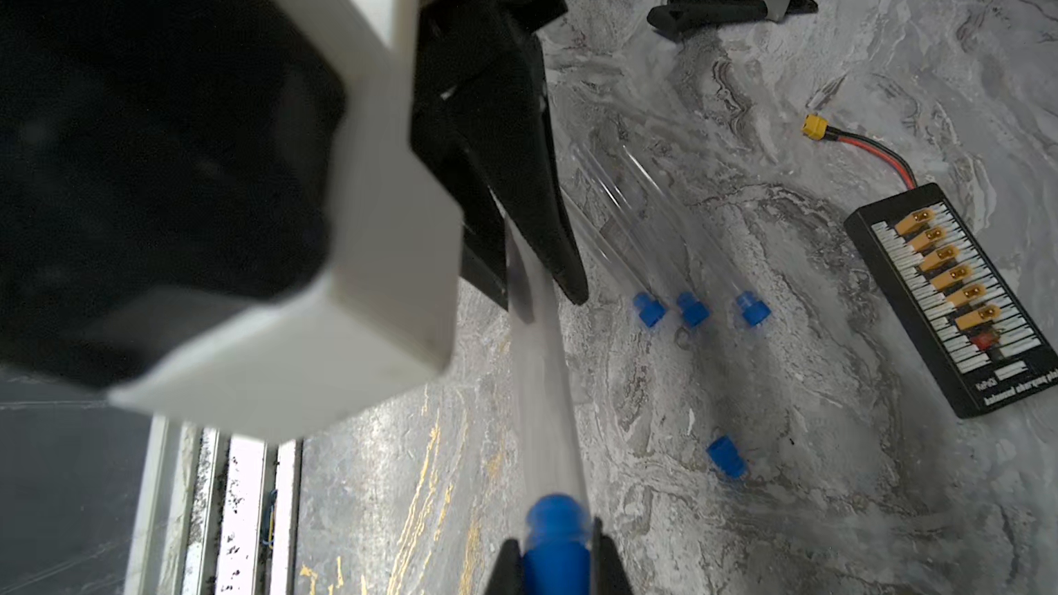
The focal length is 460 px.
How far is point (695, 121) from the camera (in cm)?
37.9
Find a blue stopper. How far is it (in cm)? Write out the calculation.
Location: (557, 580)
Edge pixels: (523, 559), (590, 559)
Apparent span = 590 - 523 = 67 px
Actual span ≈ 1.2 cm
Distance = focal length * actual span / apparent span = 460 * 1.2 / 67 = 8.2 cm
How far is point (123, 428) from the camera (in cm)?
28.2
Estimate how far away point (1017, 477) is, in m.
0.29
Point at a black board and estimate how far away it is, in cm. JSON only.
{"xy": [953, 298], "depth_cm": 30.8}
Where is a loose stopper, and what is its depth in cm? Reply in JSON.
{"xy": [726, 457], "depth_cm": 27.5}
